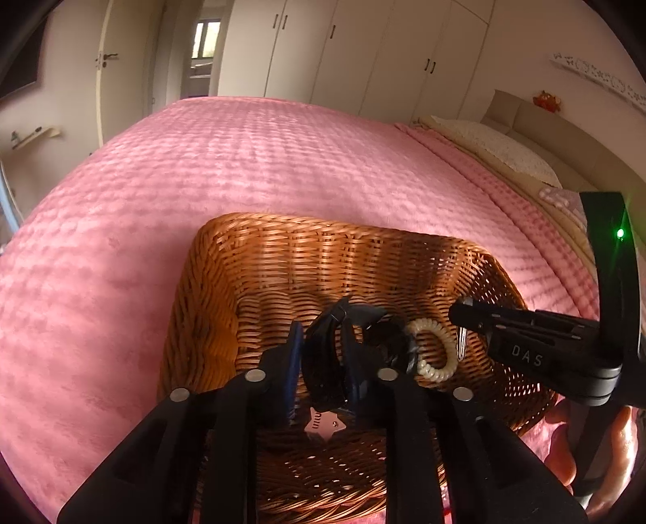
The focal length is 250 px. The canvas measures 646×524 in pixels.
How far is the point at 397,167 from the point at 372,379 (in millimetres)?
577

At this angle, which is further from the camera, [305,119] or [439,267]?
[305,119]

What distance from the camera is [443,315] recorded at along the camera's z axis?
0.222 metres

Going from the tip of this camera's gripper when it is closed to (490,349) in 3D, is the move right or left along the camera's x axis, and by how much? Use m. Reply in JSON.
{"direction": "right", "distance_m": 0.088}

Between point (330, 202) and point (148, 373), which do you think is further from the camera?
point (330, 202)

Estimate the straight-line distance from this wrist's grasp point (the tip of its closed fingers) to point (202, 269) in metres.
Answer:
0.080

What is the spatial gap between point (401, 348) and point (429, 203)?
0.366m

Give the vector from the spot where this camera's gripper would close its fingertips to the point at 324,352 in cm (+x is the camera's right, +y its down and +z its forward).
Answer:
(0.1, 1.3, 0.1)

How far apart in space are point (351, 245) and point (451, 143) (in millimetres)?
1188

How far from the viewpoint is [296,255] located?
7.85 inches

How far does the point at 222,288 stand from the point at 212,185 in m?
0.209

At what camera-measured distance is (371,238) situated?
0.677 ft

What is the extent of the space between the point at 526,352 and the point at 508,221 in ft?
2.206

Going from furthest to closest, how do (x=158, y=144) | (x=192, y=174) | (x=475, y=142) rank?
(x=475, y=142) → (x=158, y=144) → (x=192, y=174)

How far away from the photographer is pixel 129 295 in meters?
0.163

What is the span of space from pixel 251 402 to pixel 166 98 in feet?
13.043

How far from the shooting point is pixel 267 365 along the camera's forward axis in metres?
0.087

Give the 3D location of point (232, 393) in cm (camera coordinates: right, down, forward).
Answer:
(-3.0, 4.1, 7.0)

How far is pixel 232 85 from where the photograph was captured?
1.362 metres

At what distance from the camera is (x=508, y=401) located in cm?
15.0

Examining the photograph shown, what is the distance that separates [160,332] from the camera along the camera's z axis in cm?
15.3

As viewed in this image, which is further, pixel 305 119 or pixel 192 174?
pixel 305 119

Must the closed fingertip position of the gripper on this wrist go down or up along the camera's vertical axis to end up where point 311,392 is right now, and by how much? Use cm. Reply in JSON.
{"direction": "down", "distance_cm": 3.2}

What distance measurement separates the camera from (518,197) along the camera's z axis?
0.673m

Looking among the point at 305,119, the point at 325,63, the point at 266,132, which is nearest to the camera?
the point at 266,132

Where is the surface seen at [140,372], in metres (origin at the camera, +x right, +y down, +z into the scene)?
(-0.127, 0.074, 0.127)

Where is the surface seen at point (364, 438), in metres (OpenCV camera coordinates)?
(0.026, 0.108, 0.127)
